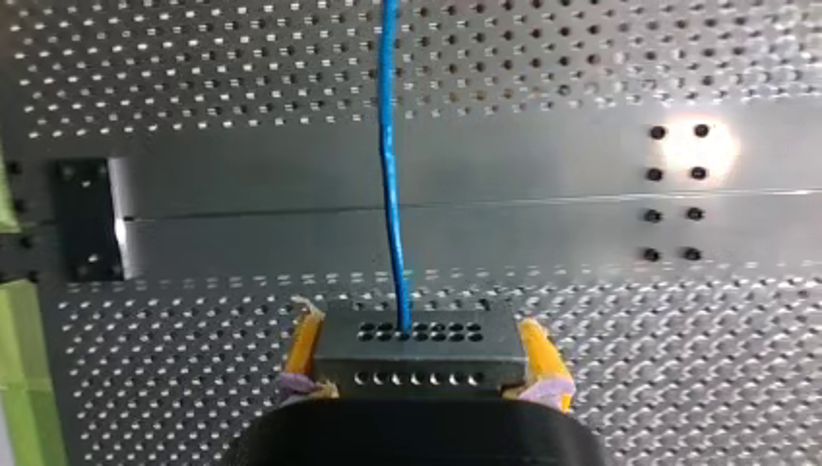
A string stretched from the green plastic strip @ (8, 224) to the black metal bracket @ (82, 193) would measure 7 centimeters.
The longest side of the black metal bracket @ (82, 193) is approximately 10 centimeters.
